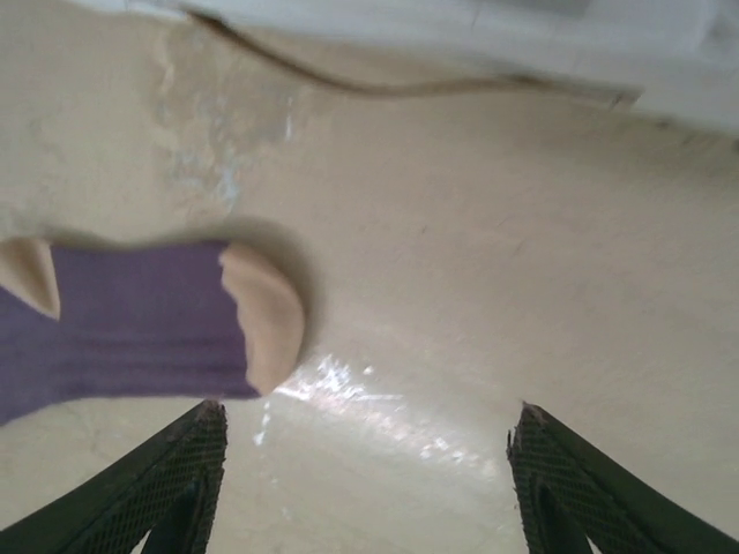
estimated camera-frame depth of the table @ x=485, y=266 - 20.0 centimetres.
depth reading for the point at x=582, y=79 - 18.0 centimetres.
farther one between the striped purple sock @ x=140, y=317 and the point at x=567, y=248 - The striped purple sock @ x=140, y=317.
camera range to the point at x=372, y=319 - 21.7 centimetres.
